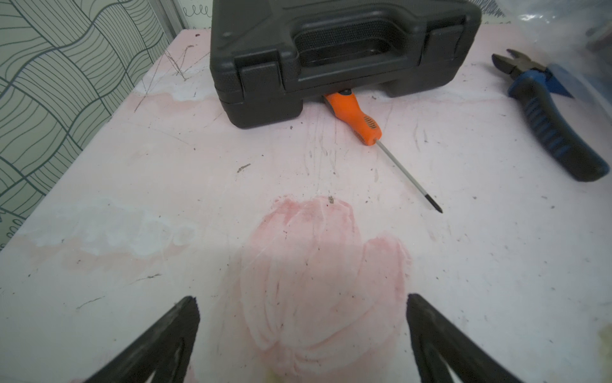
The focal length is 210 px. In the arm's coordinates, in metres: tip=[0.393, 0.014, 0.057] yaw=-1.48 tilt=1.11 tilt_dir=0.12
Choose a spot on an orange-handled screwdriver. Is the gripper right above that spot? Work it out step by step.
Orange-handled screwdriver: at (359, 121)
Where the gripper would land: (307, 320)
Offset right in the image ≈ 0.050 m
Offset up in the image ≈ 0.140 m
Image right, in the arm's axes = (cos(yaw), sin(yaw)) = (cos(-1.48), sin(-1.48)) = (0.091, -0.996)
Image up, in the arm's axes = (-sin(yaw), cos(yaw)) = (0.996, 0.091)
Move = offset right × image right + offset up × image up = 0.050 × (0.091, -0.996) + 0.140 × (0.996, 0.091) = (0.144, -0.037) m
New position = tip + move = (0.393, 0.014) + (0.144, -0.037) = (0.537, -0.023) m
Distance to move = √(0.144² + (-0.037)²) = 0.149 m
Lined up (within 0.02 m)? 0.149 ≥ 0.02, so no
